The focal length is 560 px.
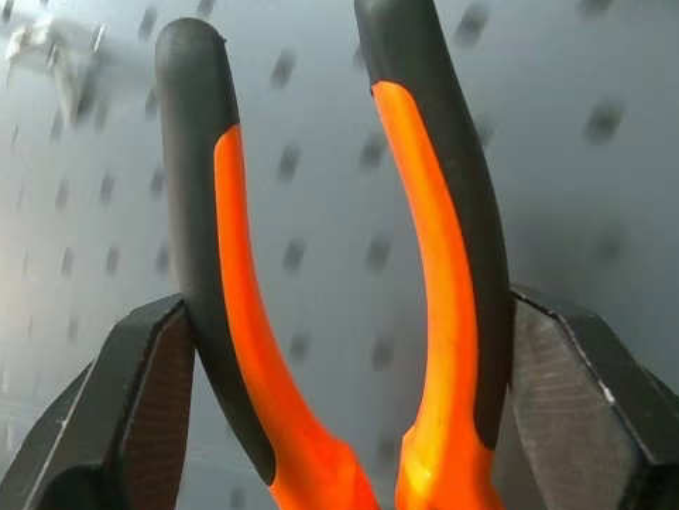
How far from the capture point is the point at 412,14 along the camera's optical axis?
0.267 feet

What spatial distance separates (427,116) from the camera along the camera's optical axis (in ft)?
0.267

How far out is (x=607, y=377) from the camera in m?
0.070

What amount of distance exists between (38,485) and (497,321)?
0.064 meters

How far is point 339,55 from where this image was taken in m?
0.139

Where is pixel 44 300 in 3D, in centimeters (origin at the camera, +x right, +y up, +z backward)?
(-10.4, -1.6, -18.8)

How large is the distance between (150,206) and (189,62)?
0.301 ft

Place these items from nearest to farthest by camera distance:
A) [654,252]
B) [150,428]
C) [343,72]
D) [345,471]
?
[150,428]
[345,471]
[654,252]
[343,72]

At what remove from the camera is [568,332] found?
0.077 m

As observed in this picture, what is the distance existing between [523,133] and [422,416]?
6.9cm

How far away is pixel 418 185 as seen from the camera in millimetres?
83

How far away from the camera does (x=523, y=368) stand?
0.286 feet

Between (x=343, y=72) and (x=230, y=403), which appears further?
(x=343, y=72)

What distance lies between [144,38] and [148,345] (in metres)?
0.123

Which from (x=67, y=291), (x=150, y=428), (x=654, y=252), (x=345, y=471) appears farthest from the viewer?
(x=67, y=291)

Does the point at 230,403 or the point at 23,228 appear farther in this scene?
the point at 23,228

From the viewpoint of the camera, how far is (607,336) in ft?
0.251

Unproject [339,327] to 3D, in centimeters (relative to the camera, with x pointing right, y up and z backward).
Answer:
(0.0, -1.9, -14.4)

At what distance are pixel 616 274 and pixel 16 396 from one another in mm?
200

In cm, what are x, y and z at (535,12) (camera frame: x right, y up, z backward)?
(4.2, 5.2, -12.3)

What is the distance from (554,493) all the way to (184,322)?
2.31 inches

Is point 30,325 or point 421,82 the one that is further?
point 30,325

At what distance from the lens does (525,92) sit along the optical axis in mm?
124
